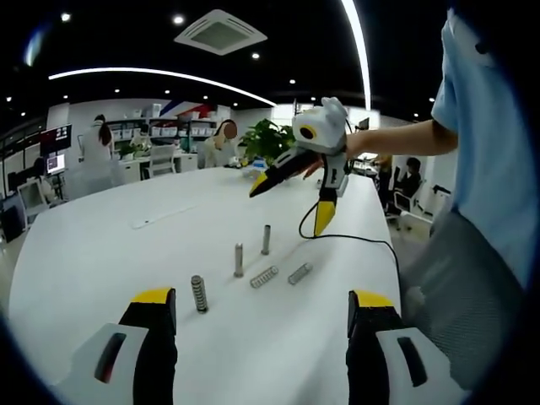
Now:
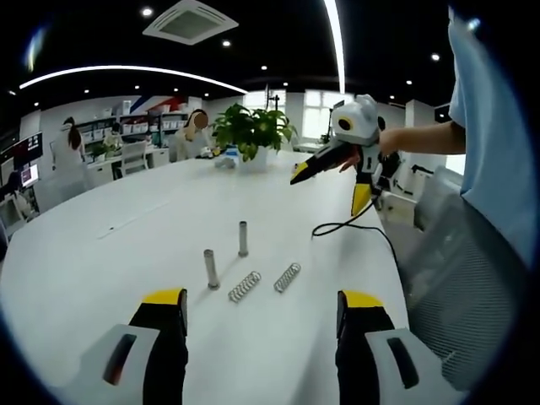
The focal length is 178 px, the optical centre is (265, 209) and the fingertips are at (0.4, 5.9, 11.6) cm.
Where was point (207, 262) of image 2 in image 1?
[236, 254]
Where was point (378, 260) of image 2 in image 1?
[382, 269]
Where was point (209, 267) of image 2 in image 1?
[237, 259]
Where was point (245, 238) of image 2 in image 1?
[268, 239]
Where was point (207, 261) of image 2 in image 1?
[237, 253]
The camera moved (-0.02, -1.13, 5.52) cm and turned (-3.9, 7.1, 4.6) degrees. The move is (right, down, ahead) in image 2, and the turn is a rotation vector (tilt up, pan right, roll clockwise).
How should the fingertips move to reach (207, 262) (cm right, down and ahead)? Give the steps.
In image 1: (236, 254)
Lens distortion: too large to triangulate
Depth ≈ 19.2 cm
Right of the camera ≈ -6.7 cm
Down from the camera ≈ 6.1 cm
Offset = (right, down, depth) − fingertips = (-6.7, 6.1, 19.2) − (0.4, 5.9, 11.6) = (-7.1, 0.2, 7.6) cm
Would the fingertips close on that exact spot? no
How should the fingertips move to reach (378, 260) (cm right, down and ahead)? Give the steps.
In image 1: (382, 269)
Lens distortion: too large to triangulate
Depth ≈ 26.6 cm
Right of the camera ≈ 20.5 cm
Down from the camera ≈ 9.2 cm
Offset = (right, down, depth) − fingertips = (20.5, 9.2, 26.6) − (0.4, 5.9, 11.6) = (20.1, 3.3, 15.0) cm
Would the fingertips close on that exact spot? no
